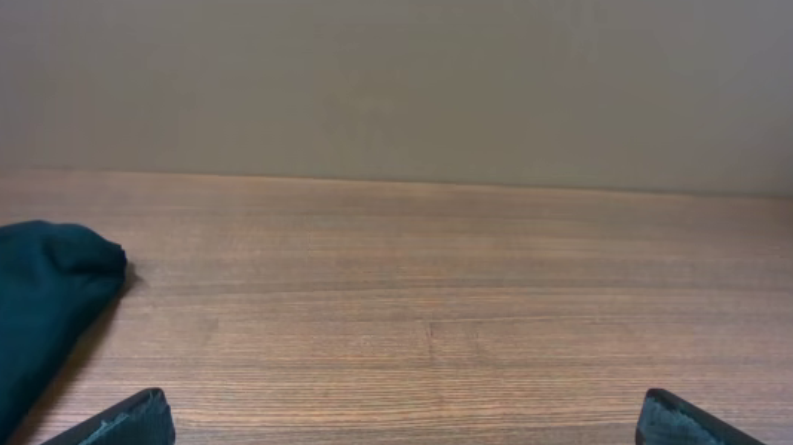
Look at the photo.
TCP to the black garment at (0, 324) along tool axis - 169 millimeters
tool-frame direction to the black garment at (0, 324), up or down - Down
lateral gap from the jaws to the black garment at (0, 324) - Left 251 millimeters
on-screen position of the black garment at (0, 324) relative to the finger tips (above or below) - Above
